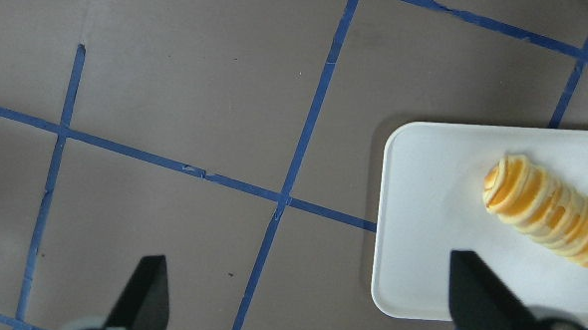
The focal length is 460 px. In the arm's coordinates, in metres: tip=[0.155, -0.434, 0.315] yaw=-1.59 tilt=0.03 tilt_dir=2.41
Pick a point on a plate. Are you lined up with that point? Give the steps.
Plate: at (432, 214)
Going straight down, the gripper lands at: (292, 114)
Error right in the picture ≈ 0.144 m
Error up in the picture ≈ -0.111 m
Picture right, in the arm's axes = (cos(yaw), sin(yaw)) = (cos(-1.59), sin(-1.59)) = (-0.019, -1.000)
Picture up, in the arm's axes = (-sin(yaw), cos(yaw)) = (1.000, -0.019)
Move = error right × picture right + error up × picture up = 0.144 × (-0.019, -1.000) + (-0.111) × (1.000, -0.019) = (-0.114, -0.142) m
New position = tip + move = (0.155, -0.434) + (-0.114, -0.142) = (0.041, -0.576) m
Distance to move = √((-0.114)² + (-0.142)²) = 0.182 m
Lined up (within 0.02 m)? 0.182 ≥ 0.02, so no
